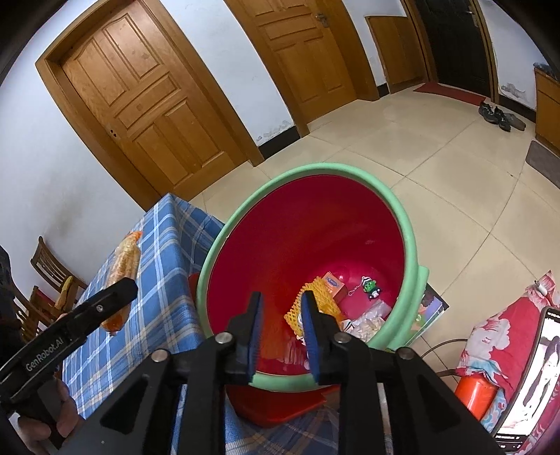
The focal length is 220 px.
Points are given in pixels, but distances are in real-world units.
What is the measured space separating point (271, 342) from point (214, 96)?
4.871 ft

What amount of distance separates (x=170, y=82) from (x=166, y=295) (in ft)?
5.535

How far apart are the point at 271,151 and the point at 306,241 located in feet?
4.667

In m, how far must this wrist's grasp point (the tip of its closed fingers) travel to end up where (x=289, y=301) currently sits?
0.278

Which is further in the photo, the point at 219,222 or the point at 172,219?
the point at 219,222

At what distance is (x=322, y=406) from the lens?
0.854 feet

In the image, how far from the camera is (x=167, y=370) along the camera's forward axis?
0.061 metres

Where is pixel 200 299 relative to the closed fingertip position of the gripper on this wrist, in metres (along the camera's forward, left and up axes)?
(0.102, 0.094, -0.029)

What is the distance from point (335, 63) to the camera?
144.1cm

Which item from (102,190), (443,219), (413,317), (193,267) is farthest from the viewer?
(102,190)

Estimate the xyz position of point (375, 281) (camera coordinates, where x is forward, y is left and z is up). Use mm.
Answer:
(375, -180, -71)

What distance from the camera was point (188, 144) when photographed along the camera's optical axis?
4.847ft

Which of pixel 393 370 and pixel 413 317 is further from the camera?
pixel 413 317

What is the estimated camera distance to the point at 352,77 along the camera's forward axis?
1.556m

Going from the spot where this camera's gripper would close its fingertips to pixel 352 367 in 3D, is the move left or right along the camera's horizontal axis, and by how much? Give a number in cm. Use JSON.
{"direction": "right", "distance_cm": 2.3}

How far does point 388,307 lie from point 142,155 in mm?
1840

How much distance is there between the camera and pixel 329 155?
128.0 centimetres

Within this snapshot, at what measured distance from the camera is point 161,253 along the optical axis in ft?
0.899

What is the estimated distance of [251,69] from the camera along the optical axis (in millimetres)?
1118

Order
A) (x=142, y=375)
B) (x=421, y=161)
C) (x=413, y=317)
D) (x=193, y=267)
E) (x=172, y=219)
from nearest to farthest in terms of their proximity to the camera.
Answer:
(x=142, y=375) → (x=413, y=317) → (x=172, y=219) → (x=193, y=267) → (x=421, y=161)

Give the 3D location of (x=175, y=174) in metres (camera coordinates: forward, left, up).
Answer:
(1.581, 0.875, 0.574)

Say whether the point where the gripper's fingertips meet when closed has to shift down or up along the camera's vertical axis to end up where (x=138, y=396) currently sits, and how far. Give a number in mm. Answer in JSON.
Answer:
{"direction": "down", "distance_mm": 19}

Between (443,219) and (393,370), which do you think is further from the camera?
(443,219)

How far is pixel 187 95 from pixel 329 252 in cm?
161.8

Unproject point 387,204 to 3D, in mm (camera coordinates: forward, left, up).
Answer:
(185, -102, 37)

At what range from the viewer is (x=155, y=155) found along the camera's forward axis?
1.410m

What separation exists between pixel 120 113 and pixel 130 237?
5.662 feet
